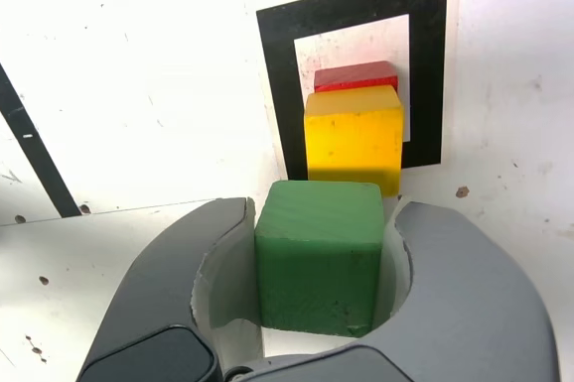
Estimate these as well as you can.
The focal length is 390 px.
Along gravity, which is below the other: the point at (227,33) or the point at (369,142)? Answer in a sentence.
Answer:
The point at (227,33) is lower.
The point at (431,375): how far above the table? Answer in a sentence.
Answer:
It's 204mm up.
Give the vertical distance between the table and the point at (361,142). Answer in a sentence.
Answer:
It's 82mm up.
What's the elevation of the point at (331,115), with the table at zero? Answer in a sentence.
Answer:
Its height is 80mm.
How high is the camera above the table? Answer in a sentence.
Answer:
It's 243mm up.
